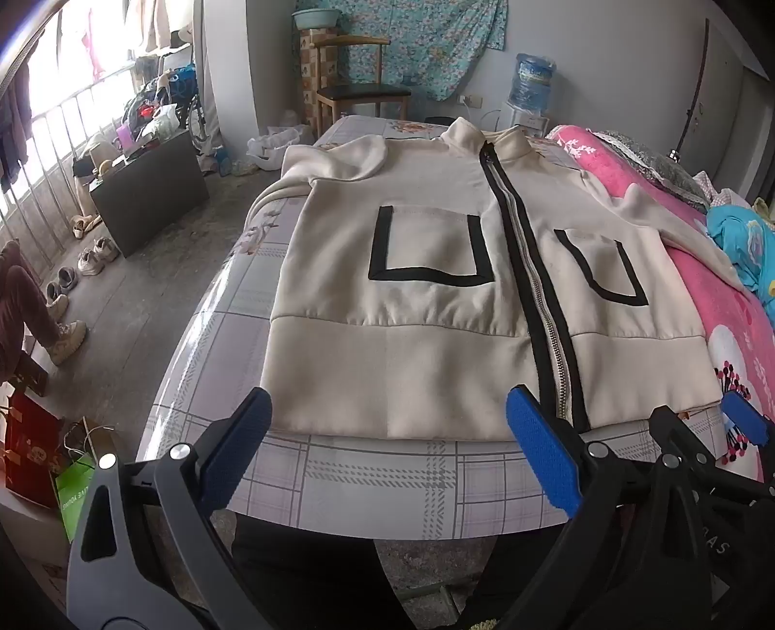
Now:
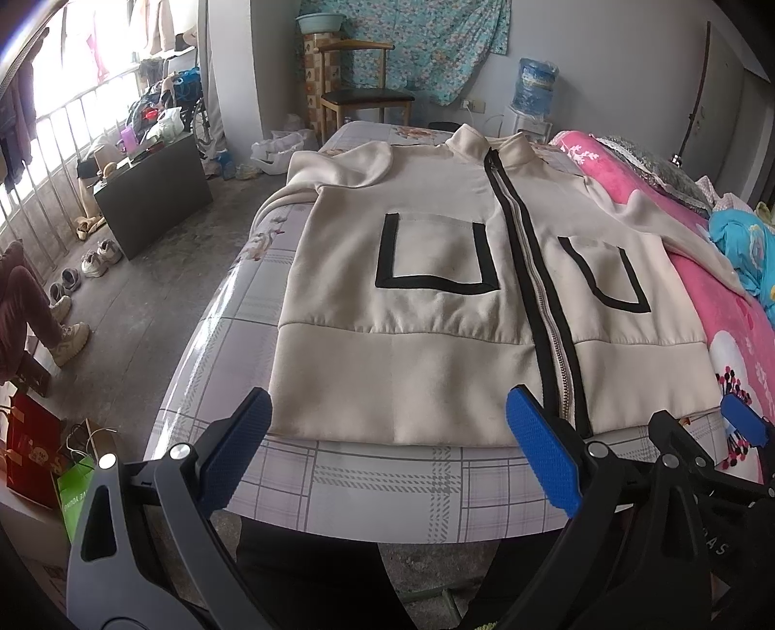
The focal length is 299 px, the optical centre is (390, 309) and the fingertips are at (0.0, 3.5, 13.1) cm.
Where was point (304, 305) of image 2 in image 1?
[297, 297]
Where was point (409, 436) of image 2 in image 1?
[403, 430]
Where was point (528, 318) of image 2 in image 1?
[524, 310]
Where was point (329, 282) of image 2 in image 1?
[322, 274]
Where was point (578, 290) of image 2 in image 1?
[575, 284]
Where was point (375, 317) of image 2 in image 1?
[368, 309]
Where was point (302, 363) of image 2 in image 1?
[295, 356]
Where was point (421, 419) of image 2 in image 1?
[415, 413]
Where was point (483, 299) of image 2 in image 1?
[478, 291]
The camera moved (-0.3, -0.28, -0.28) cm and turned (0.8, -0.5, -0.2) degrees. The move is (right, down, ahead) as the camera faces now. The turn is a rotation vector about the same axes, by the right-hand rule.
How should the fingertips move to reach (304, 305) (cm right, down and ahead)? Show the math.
Same point in image 1: (297, 297)
Lens distortion: small
Without the rotation = (297, 297) rotated by (-0.8, 0.5, 0.2) degrees = (300, 301)
Disparity in x = 300 - 304 = -4 px, too small to triangulate
Depth ≈ 24.4 cm
Right of the camera ≈ -7.2 cm
Down from the camera ≈ -0.4 cm
Offset = (right, down, depth) - fingertips = (-7.2, -0.4, 24.4) - (0.0, 3.5, 13.1) = (-7.2, -3.9, 11.3) cm
If I closed now, would that point be between the fingertips? no
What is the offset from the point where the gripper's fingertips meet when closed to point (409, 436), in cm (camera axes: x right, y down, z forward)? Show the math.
Same point in image 1: (403, 430)
Lens distortion: small
Without the rotation = (403, 430) rotated by (-0.8, 0.5, 0.2) degrees = (405, 435)
Disparity in x = 405 - 409 = -4 px, too small to triangulate
Depth ≈ 19.1 cm
Right of the camera ≈ 1.3 cm
Down from the camera ≈ 8.7 cm
Offset = (right, down, depth) - fingertips = (1.3, 8.7, 19.1) - (0.0, 3.5, 13.1) = (1.3, 5.2, 6.0) cm
If I closed now, would that point be between the fingertips? no
